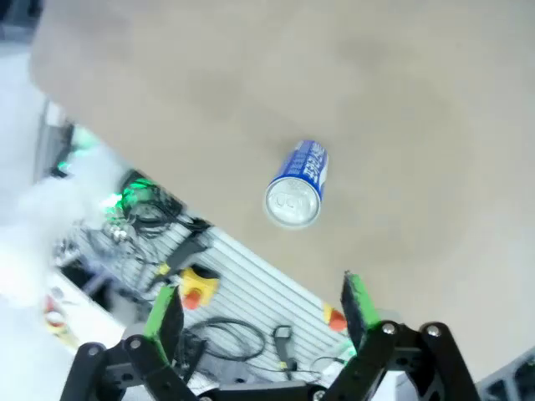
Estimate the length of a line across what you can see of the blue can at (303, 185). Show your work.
Actual size ≈ 4.7 cm
Edge pixels: (279, 170), (322, 198)
Size in the image = √((322 - 279)² + (198 - 170)²) = 51 px
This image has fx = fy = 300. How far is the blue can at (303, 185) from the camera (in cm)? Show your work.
Depth = focal length × actual size / size in the image = 300 × 4.7 / 51 = 27.6 cm
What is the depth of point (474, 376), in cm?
49.8
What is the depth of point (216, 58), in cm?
34.6
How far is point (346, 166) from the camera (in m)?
0.375
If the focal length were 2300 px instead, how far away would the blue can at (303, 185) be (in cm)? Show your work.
Depth = focal length × actual size / size in the image = 2300 × 4.7 / 51 = 212.0 cm
